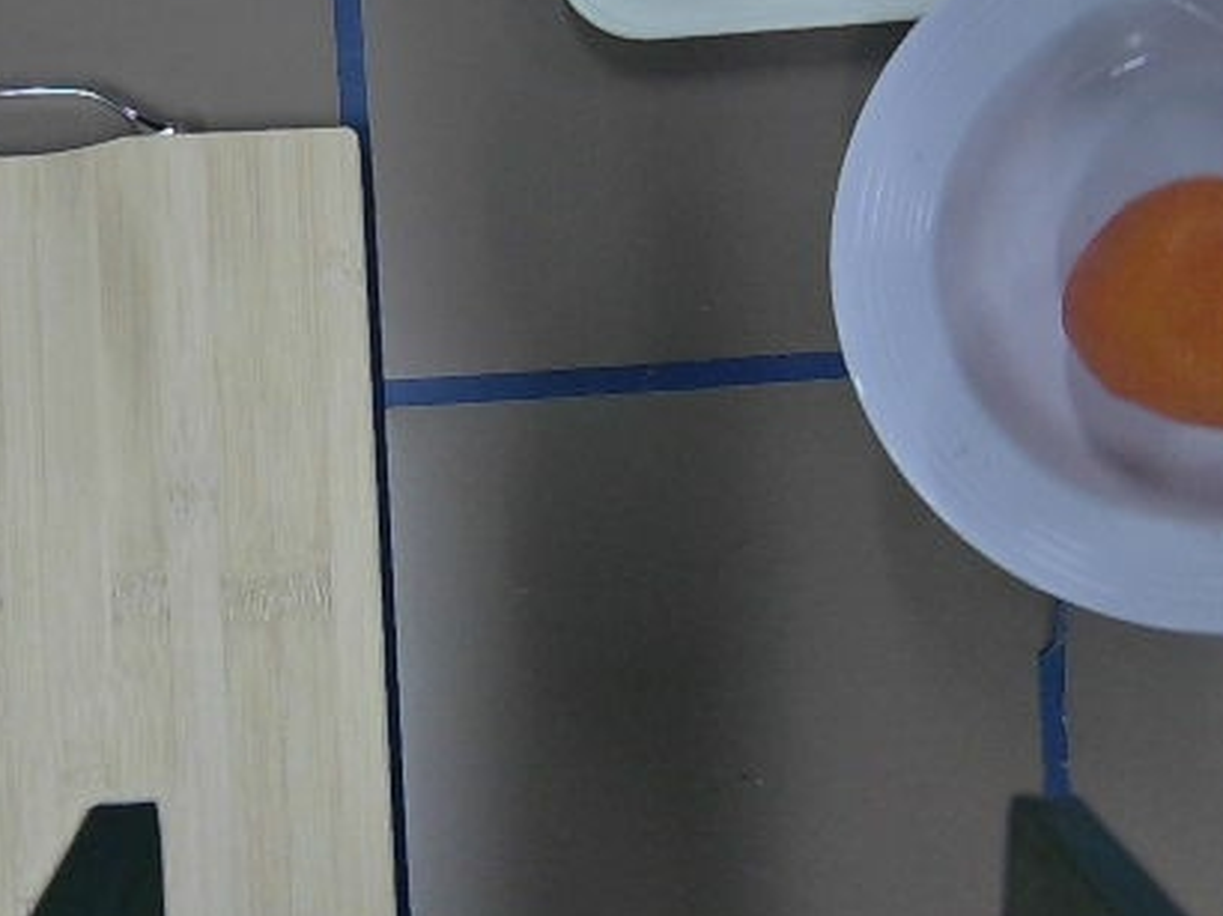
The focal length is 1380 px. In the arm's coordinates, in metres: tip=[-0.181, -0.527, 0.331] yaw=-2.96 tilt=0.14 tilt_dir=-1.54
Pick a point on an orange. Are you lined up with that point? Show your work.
Orange: at (1215, 302)
Spot straight below the gripper: (489, 526)
Gap right in the picture ≈ 0.222 m
Gap up in the picture ≈ 0.071 m
Picture right, in the arm's axes = (cos(yaw), sin(yaw)) = (cos(-2.96), sin(-2.96)) = (-0.984, -0.181)
Picture up, in the arm's axes = (-sin(yaw), cos(yaw)) = (0.181, -0.984)
Move = gap right · picture right + gap up · picture up = 0.222 · (-0.984, -0.181) + 0.071 · (0.181, -0.984) = (-0.206, -0.110) m
Goal = tip + move = (-0.181, -0.527) + (-0.206, -0.110) = (-0.387, -0.637) m
Distance to move = √((-0.206)² + (-0.110)²) = 0.234 m
Lined up (within 0.02 m)? 0.234 ≥ 0.02, so no
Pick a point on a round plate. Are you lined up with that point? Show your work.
Round plate: at (1203, 28)
Spot straight below the gripper: (489, 526)
Gap right in the picture ≈ 0.236 m
Gap up in the picture ≈ 0.162 m
Picture right, in the arm's axes = (cos(yaw), sin(yaw)) = (cos(-2.96), sin(-2.96)) = (-0.984, -0.181)
Picture up, in the arm's axes = (-sin(yaw), cos(yaw)) = (0.181, -0.984)
Move = gap right · picture right + gap up · picture up = 0.236 · (-0.984, -0.181) + 0.162 · (0.181, -0.984) = (-0.203, -0.202) m
Goal = tip + move = (-0.181, -0.527) + (-0.203, -0.202) = (-0.384, -0.729) m
Distance to move = √((-0.203)² + (-0.202)²) = 0.286 m
Lined up (within 0.02 m)? 0.286 ≥ 0.02, so no
